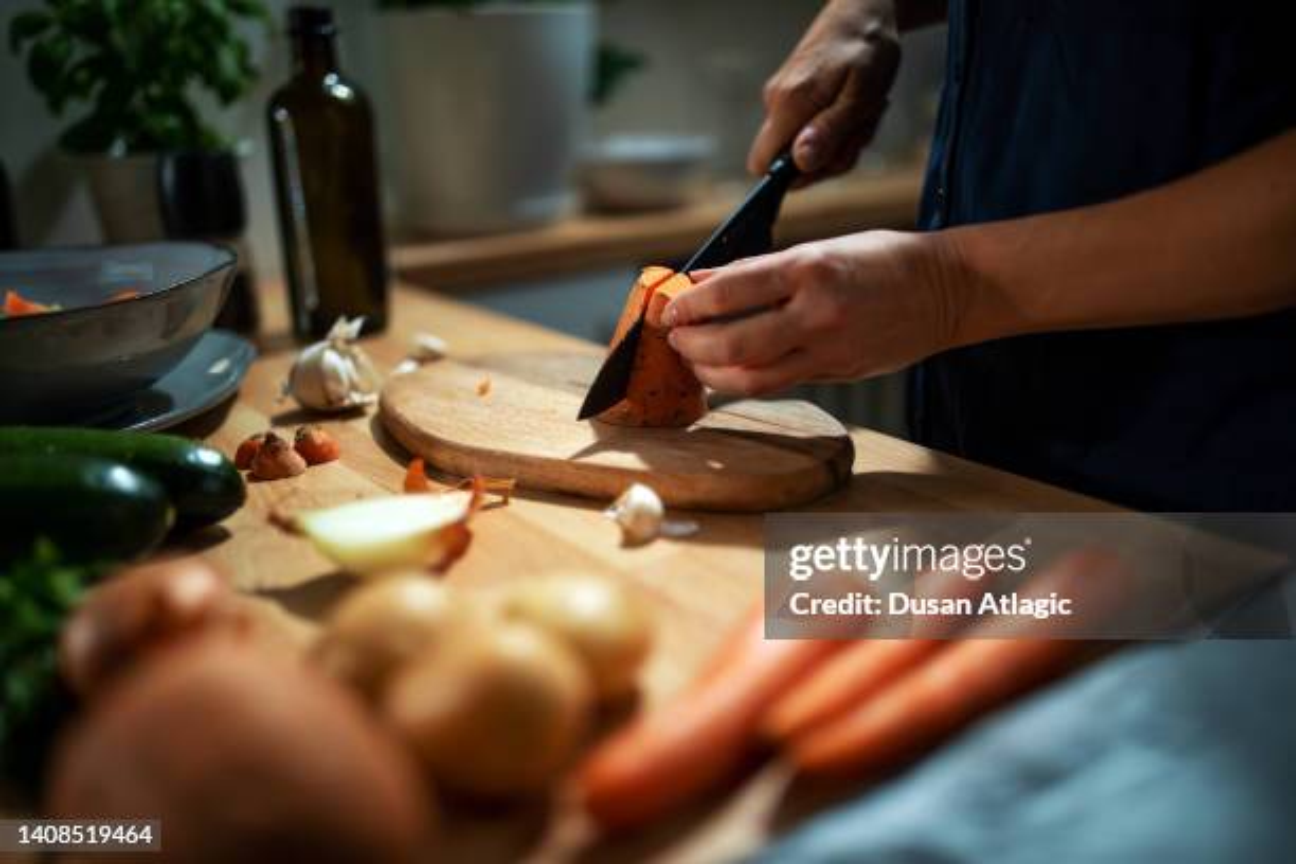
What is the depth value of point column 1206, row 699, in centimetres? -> 66.8 centimetres.
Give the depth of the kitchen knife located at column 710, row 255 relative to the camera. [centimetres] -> 99.5 centimetres.
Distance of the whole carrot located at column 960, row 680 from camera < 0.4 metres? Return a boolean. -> False
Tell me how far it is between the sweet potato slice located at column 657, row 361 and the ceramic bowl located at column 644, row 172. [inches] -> 30.7 inches.
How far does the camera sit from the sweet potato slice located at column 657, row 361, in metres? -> 0.951 metres.
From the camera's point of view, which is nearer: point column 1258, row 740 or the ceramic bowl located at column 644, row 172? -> Point column 1258, row 740.
